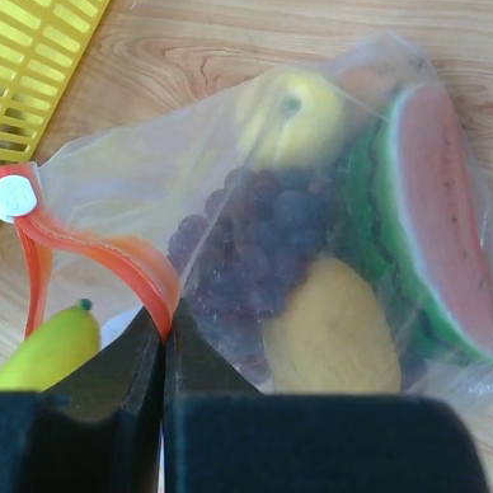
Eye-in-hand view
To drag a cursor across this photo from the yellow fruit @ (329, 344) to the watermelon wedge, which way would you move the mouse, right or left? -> right
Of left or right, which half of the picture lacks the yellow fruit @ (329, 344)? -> left
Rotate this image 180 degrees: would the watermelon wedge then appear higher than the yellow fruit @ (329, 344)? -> no
